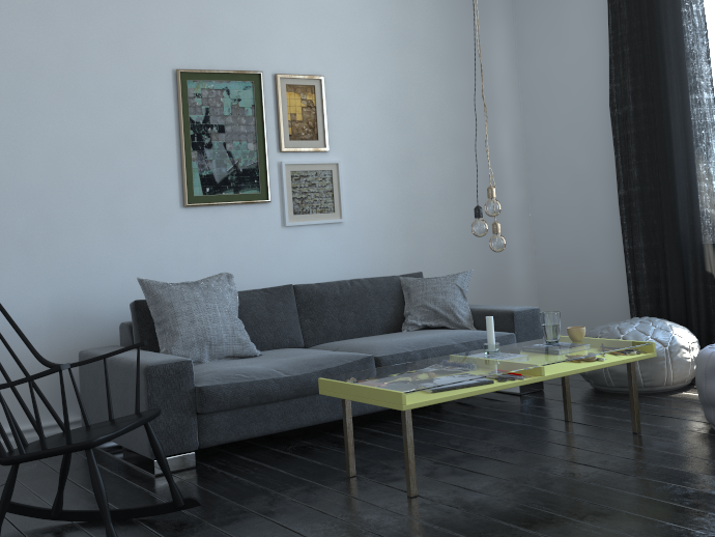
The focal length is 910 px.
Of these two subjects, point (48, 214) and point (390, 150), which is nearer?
point (48, 214)

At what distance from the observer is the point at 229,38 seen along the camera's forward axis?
18.2ft

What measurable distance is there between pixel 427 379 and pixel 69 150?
5519mm

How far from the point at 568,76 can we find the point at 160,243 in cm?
311

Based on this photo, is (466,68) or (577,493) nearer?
(577,493)

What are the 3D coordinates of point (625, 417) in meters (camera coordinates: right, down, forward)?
(1.31, 0.72, 4.47)

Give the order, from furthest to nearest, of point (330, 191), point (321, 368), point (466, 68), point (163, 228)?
point (466, 68) → point (330, 191) → point (163, 228) → point (321, 368)

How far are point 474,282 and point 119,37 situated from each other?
295cm

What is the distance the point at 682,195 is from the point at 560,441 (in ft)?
6.97

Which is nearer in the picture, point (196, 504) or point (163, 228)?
point (196, 504)

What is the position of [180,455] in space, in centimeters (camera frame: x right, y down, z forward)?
(-77, 82, 418)

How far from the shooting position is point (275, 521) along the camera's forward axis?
3.31 m

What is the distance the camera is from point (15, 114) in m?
4.88

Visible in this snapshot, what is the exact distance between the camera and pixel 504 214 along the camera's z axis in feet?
22.0

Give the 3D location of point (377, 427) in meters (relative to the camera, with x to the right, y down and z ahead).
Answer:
(0.11, 0.80, 4.72)

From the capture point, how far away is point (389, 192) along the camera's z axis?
20.2 feet

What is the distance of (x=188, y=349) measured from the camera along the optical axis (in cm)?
465

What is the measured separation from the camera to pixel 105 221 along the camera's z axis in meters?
5.14

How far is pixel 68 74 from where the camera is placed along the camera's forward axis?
198 inches

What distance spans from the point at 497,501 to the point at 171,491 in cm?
118

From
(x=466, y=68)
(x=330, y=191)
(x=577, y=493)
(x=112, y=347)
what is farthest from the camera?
(x=466, y=68)

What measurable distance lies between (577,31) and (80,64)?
337 cm

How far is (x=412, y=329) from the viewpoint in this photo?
5.54 m
